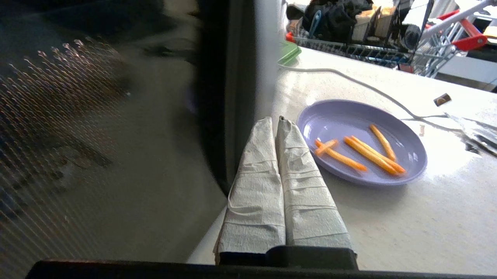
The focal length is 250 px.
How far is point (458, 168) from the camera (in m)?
0.38
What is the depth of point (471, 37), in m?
0.79
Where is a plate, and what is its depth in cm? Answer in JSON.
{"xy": [335, 118], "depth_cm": 43.1}
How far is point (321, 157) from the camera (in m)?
0.36
